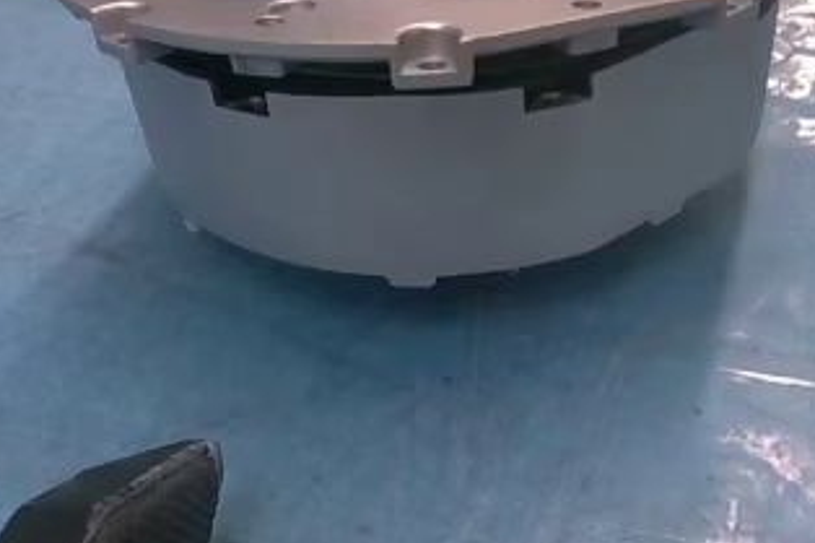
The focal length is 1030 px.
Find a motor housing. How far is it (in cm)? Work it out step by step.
Pixel: (458, 170)
Edges: (127, 78), (772, 28)
Span in the image = sqrt((772 - 127)**2 + (78 - 28)**2) = 647 px
Actual span ~ 7.7 cm
Distance from the camera = focal length * actual span / span in the image = 1030 * 7.7 / 647 = 12.3 cm
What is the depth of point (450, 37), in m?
0.103
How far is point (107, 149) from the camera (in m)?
0.178
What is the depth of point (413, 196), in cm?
11.7
